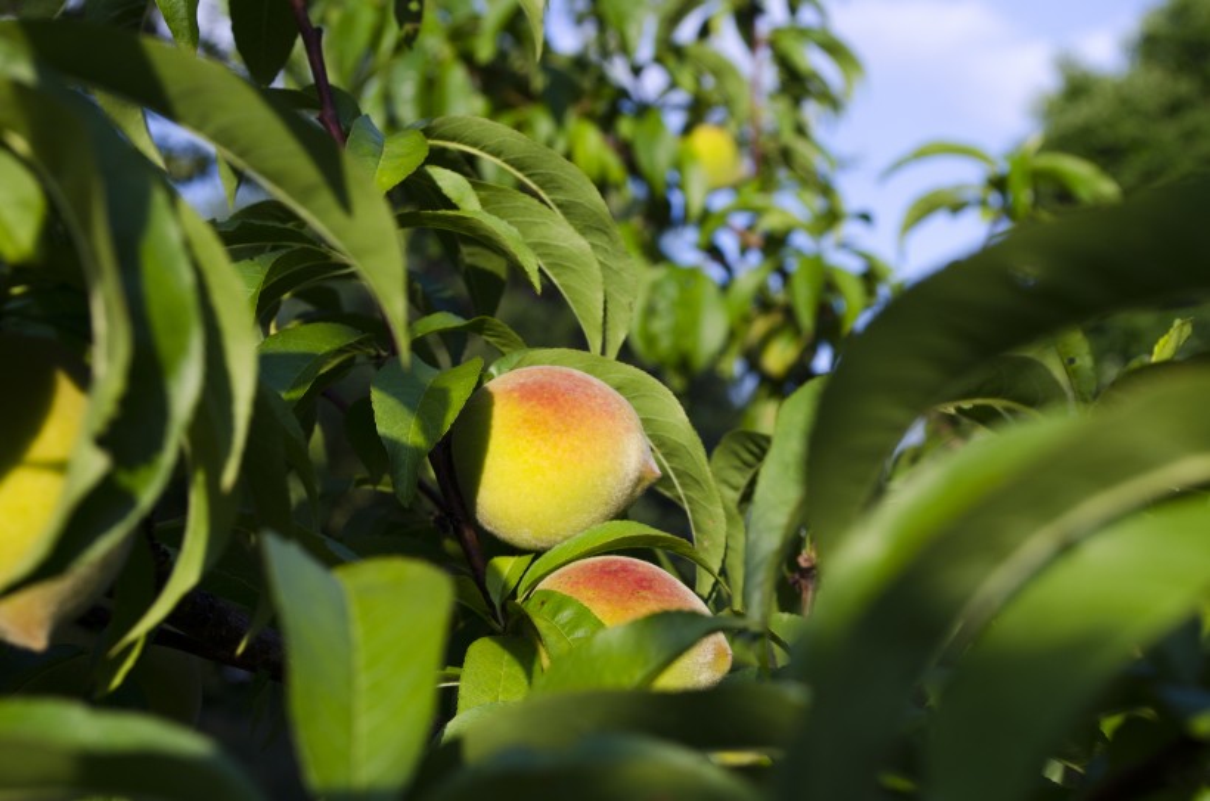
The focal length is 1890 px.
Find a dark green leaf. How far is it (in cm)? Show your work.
Position in the image: (638, 714)
Edge pixels: (446, 732), (806, 708)
Apparent size = √((806 - 446)² + (732 - 708)²) = 361 px
Physical size ≈ 7.8 cm
Depth = focal length · physical size / apparent size = 1890 · 7.8 / 361 = 40.8 cm
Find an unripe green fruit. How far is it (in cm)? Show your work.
Position in the image: (549, 455)
Edge pixels: (453, 462), (650, 447)
Apparent size = √((650 - 453)² + (462 - 447)²) = 198 px
Physical size ≈ 6.4 cm
Depth = focal length · physical size / apparent size = 1890 · 6.4 / 198 = 61.1 cm
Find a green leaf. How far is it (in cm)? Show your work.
Position in the image: (213, 422)
Edge pixels: (160, 621), (213, 232)
Apparent size = √((213 - 160)² + (621 - 232)²) = 393 px
Physical size ≈ 9.0 cm
Depth = focal length · physical size / apparent size = 1890 · 9.0 / 393 = 43.3 cm
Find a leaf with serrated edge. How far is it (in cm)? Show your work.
Position in the image: (555, 196)
Edge pixels: (464, 117), (635, 297)
Apparent size = √((635 - 464)² + (297 - 117)²) = 248 px
Physical size ≈ 9.0 cm
Depth = focal length · physical size / apparent size = 1890 · 9.0 / 248 = 68.6 cm
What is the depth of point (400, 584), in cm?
41.2
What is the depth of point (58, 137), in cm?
40.8
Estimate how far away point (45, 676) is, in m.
0.566
